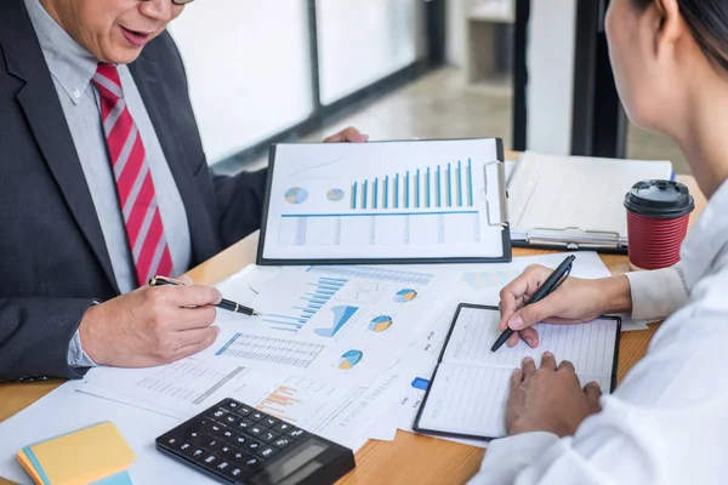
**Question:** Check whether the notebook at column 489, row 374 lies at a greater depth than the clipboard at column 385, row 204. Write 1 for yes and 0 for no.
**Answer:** 0

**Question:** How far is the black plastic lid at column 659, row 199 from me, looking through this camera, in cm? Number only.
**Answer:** 165.6

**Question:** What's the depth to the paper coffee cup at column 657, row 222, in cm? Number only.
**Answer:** 165.0

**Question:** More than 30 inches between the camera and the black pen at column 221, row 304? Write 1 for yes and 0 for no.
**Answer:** 1

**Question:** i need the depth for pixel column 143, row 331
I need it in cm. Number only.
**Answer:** 154.1

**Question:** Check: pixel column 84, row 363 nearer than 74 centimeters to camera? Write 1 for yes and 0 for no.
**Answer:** 0

